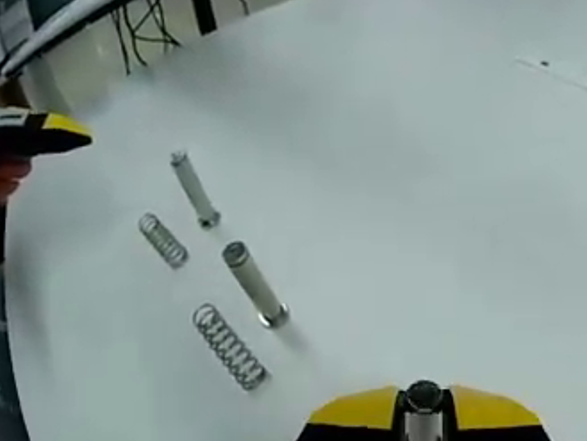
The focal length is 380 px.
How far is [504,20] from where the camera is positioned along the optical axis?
43.2 cm

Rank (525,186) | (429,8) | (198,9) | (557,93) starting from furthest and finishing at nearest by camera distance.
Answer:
1. (198,9)
2. (429,8)
3. (557,93)
4. (525,186)

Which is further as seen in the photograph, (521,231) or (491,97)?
(491,97)

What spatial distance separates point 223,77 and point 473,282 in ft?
1.24

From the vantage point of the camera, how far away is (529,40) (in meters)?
0.38

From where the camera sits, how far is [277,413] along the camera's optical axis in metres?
0.17

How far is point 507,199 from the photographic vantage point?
216 millimetres

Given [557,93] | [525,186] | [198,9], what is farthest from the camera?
[198,9]

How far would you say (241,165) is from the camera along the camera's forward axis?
303 mm

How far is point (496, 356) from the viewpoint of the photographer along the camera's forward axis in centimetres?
15.3

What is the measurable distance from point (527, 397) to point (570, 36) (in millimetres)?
503

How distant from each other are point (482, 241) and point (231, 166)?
20.0 centimetres

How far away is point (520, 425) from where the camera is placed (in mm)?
69

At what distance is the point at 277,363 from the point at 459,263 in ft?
0.37

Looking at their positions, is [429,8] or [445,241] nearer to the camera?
[445,241]

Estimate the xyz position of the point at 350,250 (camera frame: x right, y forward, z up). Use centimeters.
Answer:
(3.3, 21.9, -1.8)

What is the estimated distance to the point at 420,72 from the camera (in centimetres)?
35.1

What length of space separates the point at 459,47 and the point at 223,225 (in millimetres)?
336

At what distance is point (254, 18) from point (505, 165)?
0.53 metres

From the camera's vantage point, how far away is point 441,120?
0.29m

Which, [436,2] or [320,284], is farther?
[436,2]

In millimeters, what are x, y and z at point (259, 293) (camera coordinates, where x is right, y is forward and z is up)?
(-17, 180, -34)

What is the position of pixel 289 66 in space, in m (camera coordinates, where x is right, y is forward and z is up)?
(-0.012, 0.418, 0.176)
